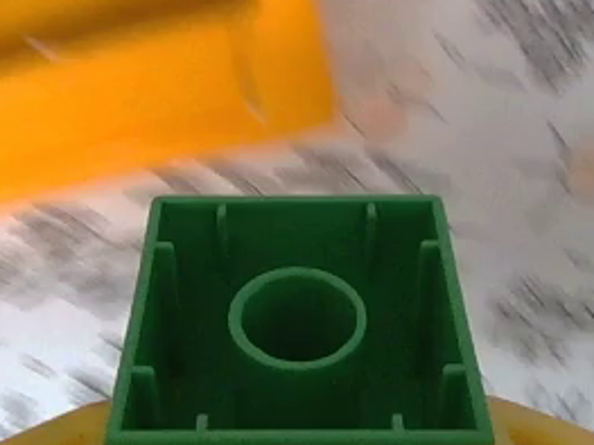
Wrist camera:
Operator: How far away from the viewer does the green brick @ x=301, y=396 sit? Answer in a sentence.
Robot: I'd estimate 9 cm.
Operator: Estimate the true distance between the point at x=107, y=247 and the green brick @ x=301, y=396. Tell me briefly.
Robot: Looks like 12 cm.
Operator: camera to the point at x=518, y=68 distance pls
Tell me briefly.
Robot: 19 cm.
Operator: Need to know the nearer one: the point at x=3, y=177 or the point at x=114, y=283. Answer in a sentence.
Robot: The point at x=3, y=177 is nearer the lens.
Operator: does the point at x=215, y=231 sit closer to the lens than the point at x=574, y=217 does
True or false?
Robot: true
Operator: How far do you reckon the point at x=518, y=68 is from the point at x=114, y=283? Answer in a sentence.
Robot: They're about 10 cm apart.
Operator: How far from the camera would you say the point at x=574, y=247 is? Tell me briefly.
Robot: 19 cm or so.
Operator: How far off is the point at x=107, y=247 from whoever took this picture? Tell me briefly.
Robot: Maybe 20 cm.
